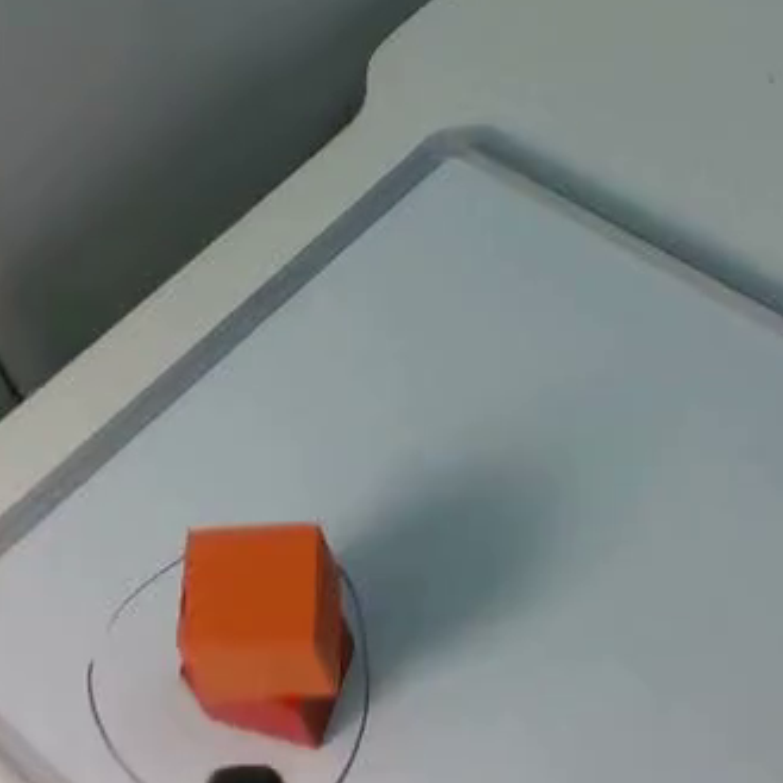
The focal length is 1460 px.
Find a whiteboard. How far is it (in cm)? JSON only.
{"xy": [724, 705], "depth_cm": 57.1}
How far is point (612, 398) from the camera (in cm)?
66.1
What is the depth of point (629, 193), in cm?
74.1
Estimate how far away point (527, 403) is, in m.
0.67
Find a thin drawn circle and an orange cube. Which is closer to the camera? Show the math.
Thin drawn circle: pixel (360, 627), depth: about 61.5 cm
Orange cube: pixel (260, 610), depth: about 51.2 cm
Comparison: 51.2 < 61.5
Closer to the camera: orange cube
